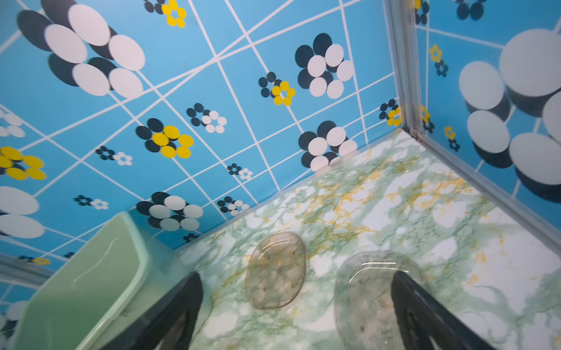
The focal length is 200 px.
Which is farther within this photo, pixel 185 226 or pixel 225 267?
pixel 185 226

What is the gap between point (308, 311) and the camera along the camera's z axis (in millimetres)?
343

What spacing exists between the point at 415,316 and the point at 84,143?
0.655 metres

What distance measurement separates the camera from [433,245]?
1.057ft

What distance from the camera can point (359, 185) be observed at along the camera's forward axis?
0.467m

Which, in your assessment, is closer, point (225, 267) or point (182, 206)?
point (225, 267)

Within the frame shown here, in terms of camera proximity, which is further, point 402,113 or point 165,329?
point 402,113

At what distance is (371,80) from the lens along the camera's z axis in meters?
0.493

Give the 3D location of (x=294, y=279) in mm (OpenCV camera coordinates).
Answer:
(7, 201, 389)

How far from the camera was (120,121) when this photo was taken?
1.445 ft

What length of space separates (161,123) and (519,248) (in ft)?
2.248

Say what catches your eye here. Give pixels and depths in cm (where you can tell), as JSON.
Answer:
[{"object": "glass plate", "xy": [363, 291]}, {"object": "back wall", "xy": [213, 90], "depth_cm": 44.1}]

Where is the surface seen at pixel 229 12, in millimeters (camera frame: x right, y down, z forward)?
(-117, -281, 370)

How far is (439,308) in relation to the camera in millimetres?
68

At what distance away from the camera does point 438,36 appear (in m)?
0.348

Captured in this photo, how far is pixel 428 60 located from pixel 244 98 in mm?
396

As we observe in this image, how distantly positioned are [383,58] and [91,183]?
2.590 feet

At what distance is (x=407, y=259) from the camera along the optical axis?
31.9 cm
